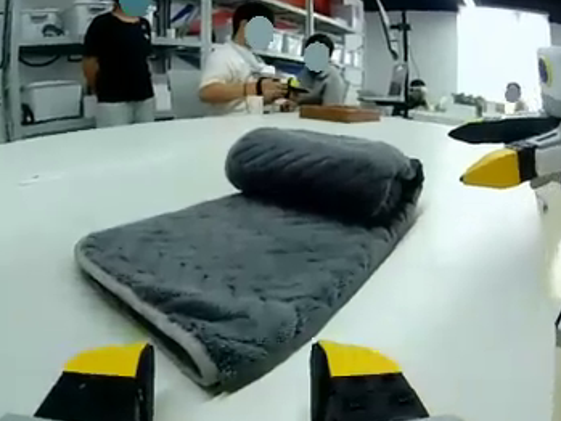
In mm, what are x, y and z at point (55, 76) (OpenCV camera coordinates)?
(-1733, -1058, 2093)

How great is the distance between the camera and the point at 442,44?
533.1 cm

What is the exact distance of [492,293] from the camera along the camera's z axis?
0.656 feet

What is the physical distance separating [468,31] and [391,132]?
583.2 centimetres

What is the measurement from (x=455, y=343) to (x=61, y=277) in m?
0.241

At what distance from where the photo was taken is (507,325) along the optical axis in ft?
0.543

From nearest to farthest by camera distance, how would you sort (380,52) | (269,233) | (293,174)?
1. (269,233)
2. (293,174)
3. (380,52)

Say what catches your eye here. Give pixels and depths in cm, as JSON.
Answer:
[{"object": "dark grey fluffy towel", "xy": [262, 245], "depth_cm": 23.9}]

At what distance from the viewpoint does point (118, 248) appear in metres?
0.207

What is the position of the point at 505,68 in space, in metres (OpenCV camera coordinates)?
(4.126, -2.399, 4.709)

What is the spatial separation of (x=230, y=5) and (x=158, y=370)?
12.226 feet

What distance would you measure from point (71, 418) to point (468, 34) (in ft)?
22.618

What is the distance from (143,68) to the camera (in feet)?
5.803

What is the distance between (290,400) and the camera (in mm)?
124

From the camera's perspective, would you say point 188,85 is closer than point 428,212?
No

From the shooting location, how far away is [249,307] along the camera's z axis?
0.160 meters

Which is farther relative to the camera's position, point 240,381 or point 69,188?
point 69,188

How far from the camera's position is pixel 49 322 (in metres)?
0.145
